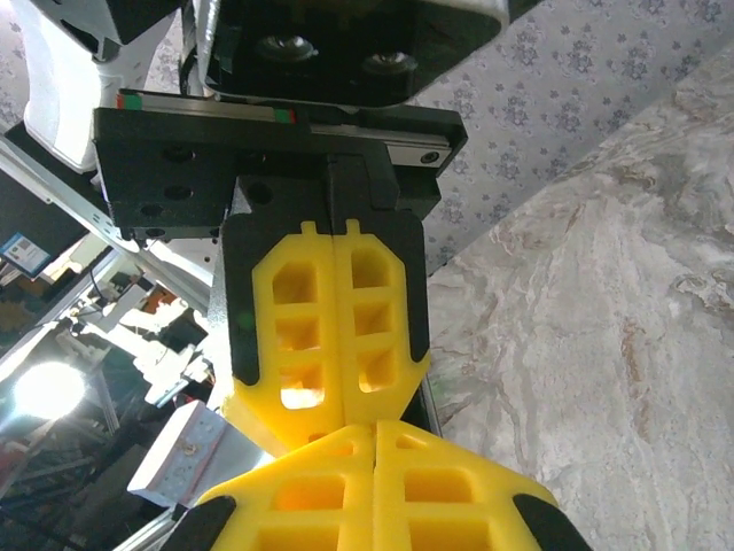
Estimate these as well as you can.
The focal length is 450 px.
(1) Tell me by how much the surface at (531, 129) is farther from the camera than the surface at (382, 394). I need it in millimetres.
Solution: Around 611mm, I think.
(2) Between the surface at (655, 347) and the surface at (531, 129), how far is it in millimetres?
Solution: About 439mm.
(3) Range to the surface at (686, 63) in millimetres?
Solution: 664mm, roughly.
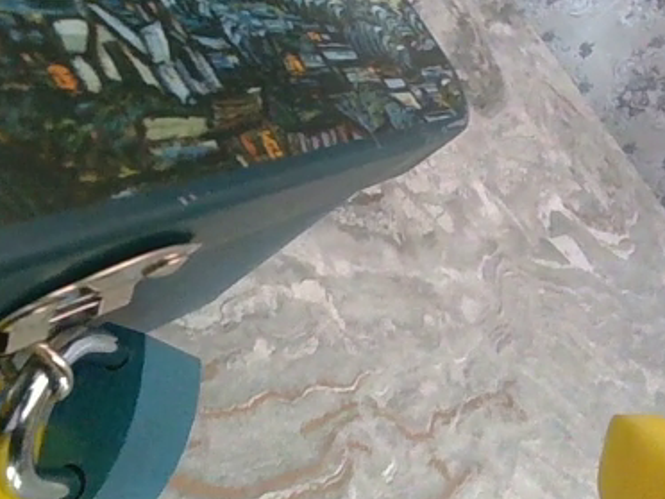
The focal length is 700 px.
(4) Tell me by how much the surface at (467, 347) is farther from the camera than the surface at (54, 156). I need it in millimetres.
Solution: Around 181mm, I think.
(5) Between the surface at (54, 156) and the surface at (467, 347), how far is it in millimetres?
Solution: About 197mm.
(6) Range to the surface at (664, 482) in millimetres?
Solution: 81mm, roughly.
